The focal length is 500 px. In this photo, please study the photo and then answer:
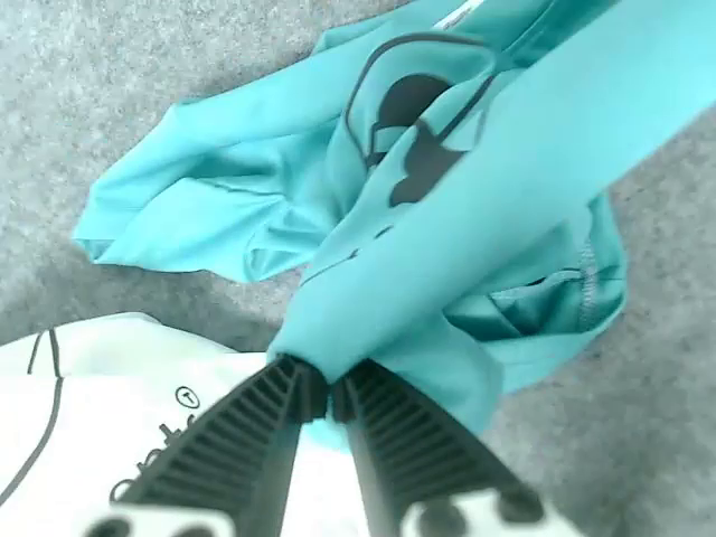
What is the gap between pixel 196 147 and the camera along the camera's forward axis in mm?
225

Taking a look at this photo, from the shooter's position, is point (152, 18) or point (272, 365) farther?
point (152, 18)

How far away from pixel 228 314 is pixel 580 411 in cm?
17.7

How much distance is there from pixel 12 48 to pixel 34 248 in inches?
4.41

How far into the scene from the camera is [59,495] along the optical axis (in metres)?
0.179

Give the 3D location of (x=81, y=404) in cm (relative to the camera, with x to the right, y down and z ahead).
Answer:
(-10.4, 5.0, 19.1)

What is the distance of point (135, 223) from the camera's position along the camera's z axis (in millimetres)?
234

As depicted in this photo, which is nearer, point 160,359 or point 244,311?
point 160,359

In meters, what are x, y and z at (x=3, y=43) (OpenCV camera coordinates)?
(-0.197, -0.127, 0.281)

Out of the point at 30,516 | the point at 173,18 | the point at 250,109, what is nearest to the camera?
the point at 30,516

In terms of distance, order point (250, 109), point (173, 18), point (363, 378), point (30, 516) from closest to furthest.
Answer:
point (363, 378), point (30, 516), point (250, 109), point (173, 18)

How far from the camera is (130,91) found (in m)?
0.267

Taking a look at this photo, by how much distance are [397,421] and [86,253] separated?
0.236 m

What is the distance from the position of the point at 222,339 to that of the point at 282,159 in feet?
0.334

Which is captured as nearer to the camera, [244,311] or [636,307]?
[636,307]

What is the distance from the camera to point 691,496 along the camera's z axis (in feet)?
0.739

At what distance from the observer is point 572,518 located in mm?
236

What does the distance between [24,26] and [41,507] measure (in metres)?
0.251

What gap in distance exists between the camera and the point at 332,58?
20.7 centimetres

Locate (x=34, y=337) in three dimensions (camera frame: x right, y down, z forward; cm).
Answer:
(-15.3, 3.2, 24.2)

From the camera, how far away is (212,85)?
0.258m

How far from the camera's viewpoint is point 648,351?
0.226m

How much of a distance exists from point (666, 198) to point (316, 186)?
152 mm
